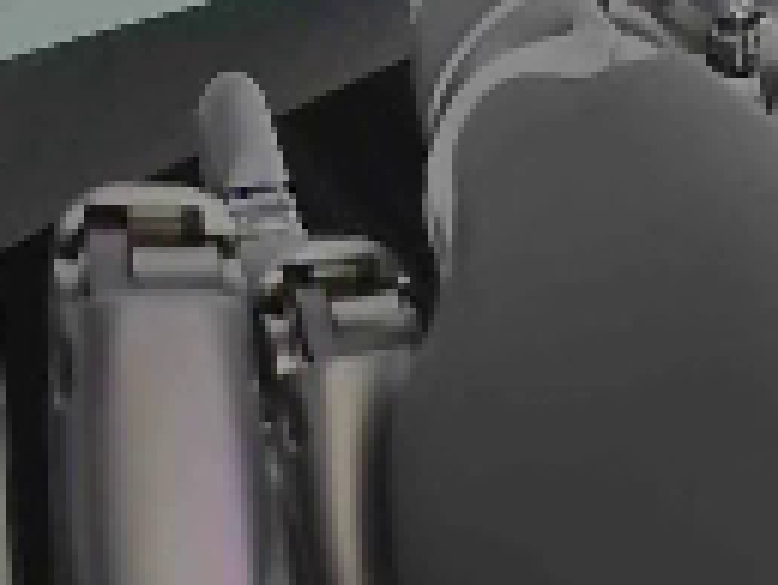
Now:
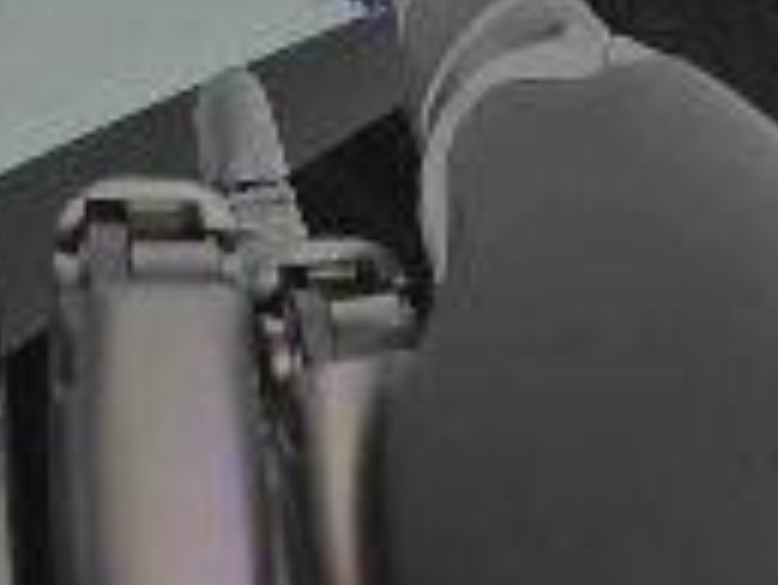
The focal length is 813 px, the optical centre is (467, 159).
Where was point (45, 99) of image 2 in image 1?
out of view
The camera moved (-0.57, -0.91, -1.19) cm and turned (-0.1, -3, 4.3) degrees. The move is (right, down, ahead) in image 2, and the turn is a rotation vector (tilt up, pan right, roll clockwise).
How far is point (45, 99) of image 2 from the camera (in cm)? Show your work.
In image 1: out of view, so can't triangulate
Depth ≈ 21.8 cm
